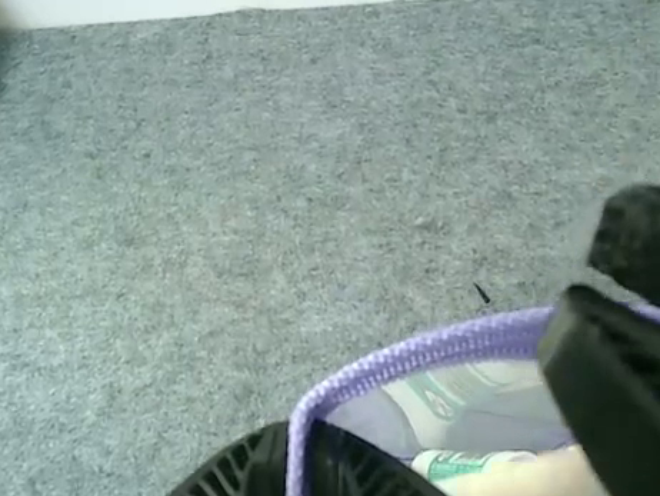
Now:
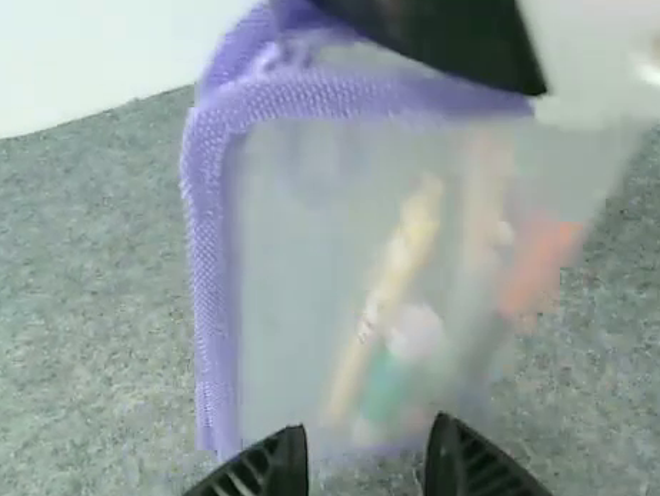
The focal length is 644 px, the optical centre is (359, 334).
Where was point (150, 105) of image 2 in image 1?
[415, 9]
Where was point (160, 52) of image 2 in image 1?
out of view
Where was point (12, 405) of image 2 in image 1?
[206, 289]
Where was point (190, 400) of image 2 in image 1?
[378, 344]
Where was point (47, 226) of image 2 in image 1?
[280, 115]
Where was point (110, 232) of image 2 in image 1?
[341, 139]
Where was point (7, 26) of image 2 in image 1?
out of view
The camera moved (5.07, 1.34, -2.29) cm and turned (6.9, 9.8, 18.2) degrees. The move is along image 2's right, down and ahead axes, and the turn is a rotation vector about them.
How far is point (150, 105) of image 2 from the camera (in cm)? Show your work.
Match in image 1: (415, 9)
Lens distortion: small
Without the rotation = (415, 9) rotated by (-6.9, -9.8, -18.2) degrees = (218, 113)
Disparity in x = 218 - 150 = 68 px
Pixels from centre = 218 - 359 = -141 px
Depth = (focal length * move right - pixels from centre * move ahead) / disparity = (644 * 5.07 - (-141) * (-2.29)) / 68 = (3265.08 - 322.89) / 68 = 2942.19 / 68 = 43.3 cm
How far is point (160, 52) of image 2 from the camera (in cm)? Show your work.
Match in image 1: out of view, so can't triangulate
Depth ≈ 46.4 cm
